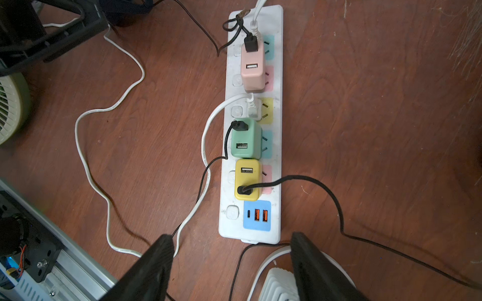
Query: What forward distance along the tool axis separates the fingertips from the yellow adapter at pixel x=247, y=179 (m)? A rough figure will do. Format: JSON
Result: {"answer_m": 0.09}
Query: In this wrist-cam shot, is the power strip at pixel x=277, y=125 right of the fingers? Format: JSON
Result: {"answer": true}
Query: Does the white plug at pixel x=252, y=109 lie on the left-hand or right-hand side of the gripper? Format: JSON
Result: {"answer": "right"}
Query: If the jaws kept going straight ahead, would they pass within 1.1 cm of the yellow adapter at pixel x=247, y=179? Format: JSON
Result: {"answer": false}
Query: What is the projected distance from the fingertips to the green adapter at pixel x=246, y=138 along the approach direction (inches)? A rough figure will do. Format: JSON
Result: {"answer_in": 4}
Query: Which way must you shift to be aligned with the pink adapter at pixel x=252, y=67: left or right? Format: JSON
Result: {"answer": "right"}
